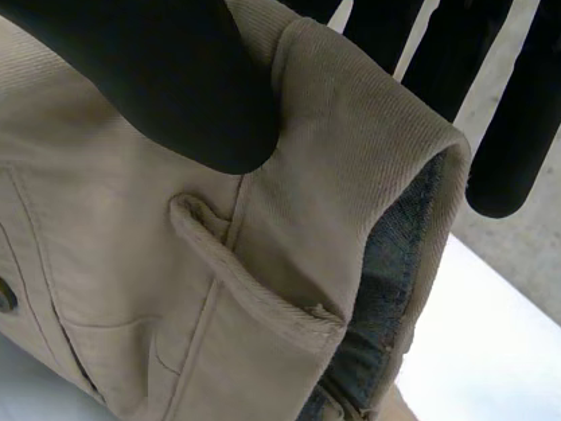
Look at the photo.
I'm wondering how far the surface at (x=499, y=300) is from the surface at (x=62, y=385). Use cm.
47.6
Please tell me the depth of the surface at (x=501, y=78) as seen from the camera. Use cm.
60.5
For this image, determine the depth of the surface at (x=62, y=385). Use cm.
27.6
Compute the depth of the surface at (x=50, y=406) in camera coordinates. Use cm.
26.6
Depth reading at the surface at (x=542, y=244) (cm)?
61.3
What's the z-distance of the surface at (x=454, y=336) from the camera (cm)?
48.3
